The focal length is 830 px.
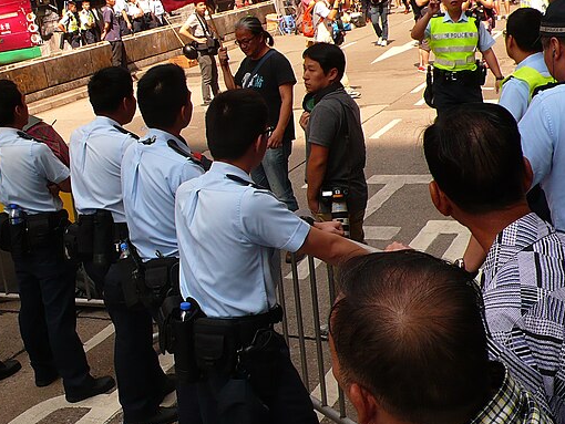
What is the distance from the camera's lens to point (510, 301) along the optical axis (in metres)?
1.90

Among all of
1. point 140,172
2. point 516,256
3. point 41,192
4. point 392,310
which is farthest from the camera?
point 41,192

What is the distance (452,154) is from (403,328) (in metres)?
0.84

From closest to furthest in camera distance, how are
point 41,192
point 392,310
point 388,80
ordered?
point 392,310, point 41,192, point 388,80

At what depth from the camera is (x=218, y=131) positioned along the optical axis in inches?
119

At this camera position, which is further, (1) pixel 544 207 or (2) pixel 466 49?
(2) pixel 466 49

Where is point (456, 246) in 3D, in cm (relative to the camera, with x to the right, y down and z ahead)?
(138, 27, 669)

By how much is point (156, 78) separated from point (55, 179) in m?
1.20

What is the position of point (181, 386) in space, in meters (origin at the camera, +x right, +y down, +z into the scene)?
(-0.43, 0.74, 3.47)

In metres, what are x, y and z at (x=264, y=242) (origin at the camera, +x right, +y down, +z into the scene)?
(-0.06, 0.11, 2.86)

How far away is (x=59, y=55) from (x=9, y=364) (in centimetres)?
1589

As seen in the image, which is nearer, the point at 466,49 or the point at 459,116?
the point at 459,116

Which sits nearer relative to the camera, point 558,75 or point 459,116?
point 459,116

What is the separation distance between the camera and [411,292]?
1.53m

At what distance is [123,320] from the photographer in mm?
4274

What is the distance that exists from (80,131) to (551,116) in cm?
240

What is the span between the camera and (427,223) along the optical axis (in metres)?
7.38

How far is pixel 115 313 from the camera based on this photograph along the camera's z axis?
4.28 meters

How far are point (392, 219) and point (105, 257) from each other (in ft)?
12.4

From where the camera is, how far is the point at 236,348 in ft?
9.56

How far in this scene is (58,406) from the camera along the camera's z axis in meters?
4.86

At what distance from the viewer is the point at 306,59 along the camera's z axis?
532 centimetres

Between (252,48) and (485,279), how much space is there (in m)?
5.02
